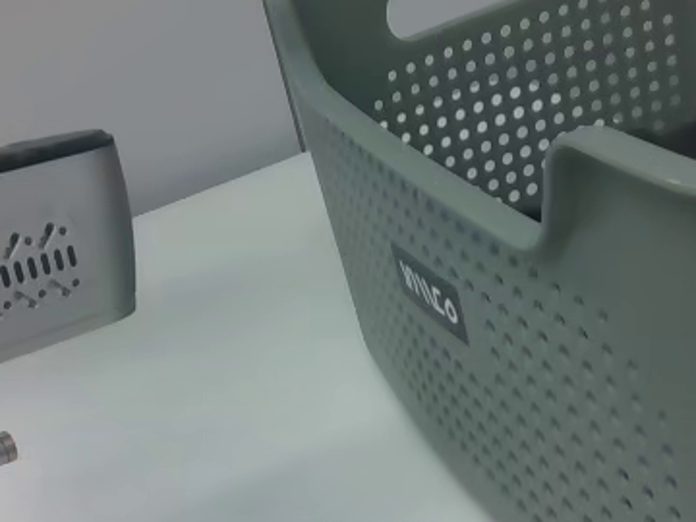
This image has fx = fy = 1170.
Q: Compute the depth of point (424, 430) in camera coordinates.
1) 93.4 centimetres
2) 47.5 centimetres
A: 2
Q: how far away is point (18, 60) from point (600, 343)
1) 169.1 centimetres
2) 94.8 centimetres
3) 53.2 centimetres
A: 3
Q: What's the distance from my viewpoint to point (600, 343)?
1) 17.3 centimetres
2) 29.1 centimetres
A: 2
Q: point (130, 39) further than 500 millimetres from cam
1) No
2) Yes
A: 2
